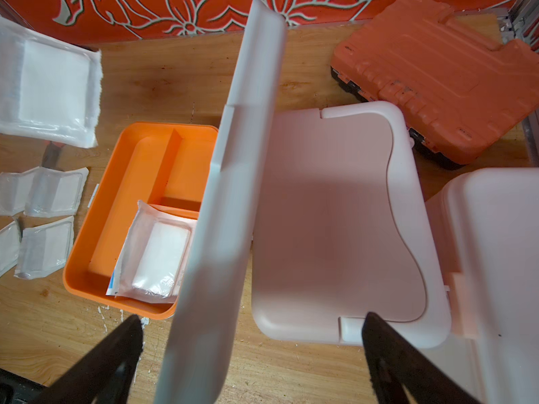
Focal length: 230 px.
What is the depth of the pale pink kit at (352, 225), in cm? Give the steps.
Real size ≈ 21.0 cm
Edges: (350, 345), (355, 104)
Size in pixels = √((355 − 350)² + (345 − 104)²) = 241 px
Distance from the camera = focal length × real size / size in pixels = 230 × 21.0 / 241 = 20.0 cm
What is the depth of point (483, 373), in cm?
16.1
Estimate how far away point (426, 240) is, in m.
0.18
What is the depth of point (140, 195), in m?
0.31
